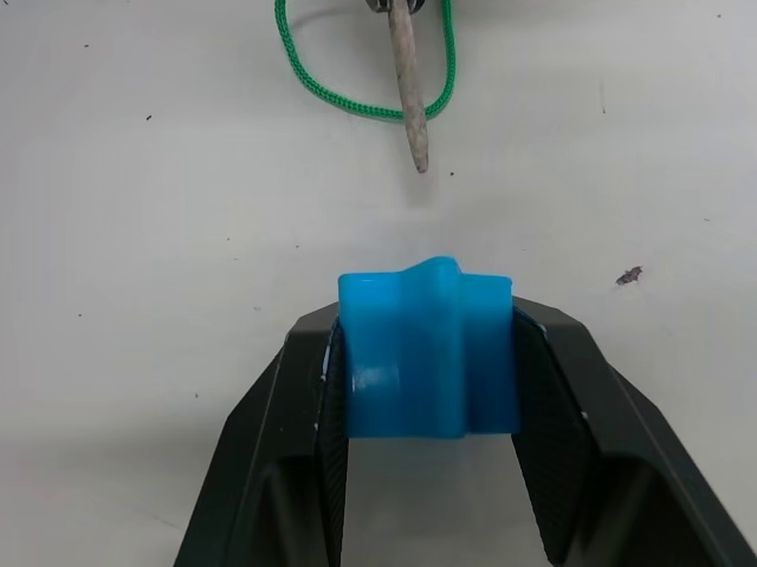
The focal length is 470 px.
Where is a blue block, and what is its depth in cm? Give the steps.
Pixel: (427, 327)
Endpoints: (422, 262), (433, 436)
Size in pixels = sqrt((433 - 422)^2 + (436 - 262)^2) = 174 px
True size ≈ 2.9 cm
Depth = focal length * true size / size in pixels = 470 * 2.9 / 174 = 7.8 cm
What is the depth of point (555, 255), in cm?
10.7
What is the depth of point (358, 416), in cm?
8.0
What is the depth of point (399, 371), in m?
0.080
